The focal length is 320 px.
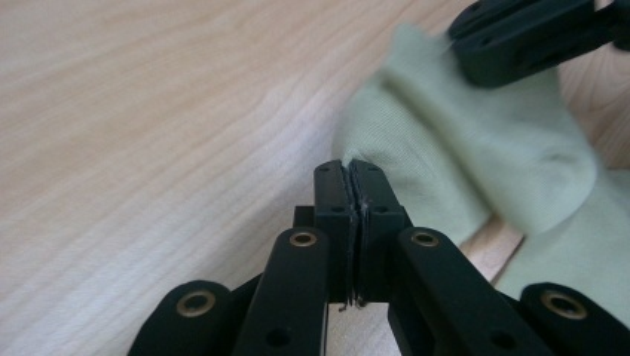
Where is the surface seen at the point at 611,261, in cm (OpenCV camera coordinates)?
(13.1, 3.7, 14.1)

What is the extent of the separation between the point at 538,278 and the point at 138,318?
15.9 centimetres

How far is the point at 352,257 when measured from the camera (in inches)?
3.19

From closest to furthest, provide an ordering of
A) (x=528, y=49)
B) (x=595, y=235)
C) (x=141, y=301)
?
(x=528, y=49) → (x=141, y=301) → (x=595, y=235)

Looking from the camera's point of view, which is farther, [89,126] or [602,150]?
[602,150]

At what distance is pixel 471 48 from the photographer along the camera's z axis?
0.096 m

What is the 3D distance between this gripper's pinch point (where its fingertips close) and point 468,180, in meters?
0.052

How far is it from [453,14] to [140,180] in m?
0.215

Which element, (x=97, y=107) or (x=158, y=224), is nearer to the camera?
(x=158, y=224)

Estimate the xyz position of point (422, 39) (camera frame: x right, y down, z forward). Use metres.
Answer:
(0.037, -0.048, 0.110)

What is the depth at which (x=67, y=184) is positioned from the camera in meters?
0.134

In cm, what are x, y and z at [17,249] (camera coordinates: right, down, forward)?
(-11.2, 2.7, 12.1)

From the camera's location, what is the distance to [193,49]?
175 millimetres

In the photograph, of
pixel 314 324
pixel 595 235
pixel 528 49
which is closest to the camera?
pixel 314 324

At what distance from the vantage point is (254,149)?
151 mm

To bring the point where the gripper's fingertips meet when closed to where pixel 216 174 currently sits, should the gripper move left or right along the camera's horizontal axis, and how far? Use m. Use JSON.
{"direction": "left", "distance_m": 0.053}

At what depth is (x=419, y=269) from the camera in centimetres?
6.3

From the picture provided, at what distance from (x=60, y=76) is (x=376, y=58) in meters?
0.165

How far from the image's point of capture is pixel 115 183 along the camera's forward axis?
0.446 ft

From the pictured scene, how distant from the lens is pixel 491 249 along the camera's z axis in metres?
0.141

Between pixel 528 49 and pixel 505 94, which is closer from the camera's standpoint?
pixel 528 49

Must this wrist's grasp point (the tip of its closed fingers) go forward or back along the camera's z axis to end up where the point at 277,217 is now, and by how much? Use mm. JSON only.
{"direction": "forward", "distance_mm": 24}

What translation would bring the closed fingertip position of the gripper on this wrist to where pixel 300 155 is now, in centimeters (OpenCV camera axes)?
(-1.6, -1.8, 3.8)

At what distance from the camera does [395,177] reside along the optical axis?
111 mm

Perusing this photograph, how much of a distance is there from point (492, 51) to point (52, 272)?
167mm

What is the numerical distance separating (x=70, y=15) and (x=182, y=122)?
9.9cm

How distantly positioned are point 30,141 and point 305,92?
12.7cm
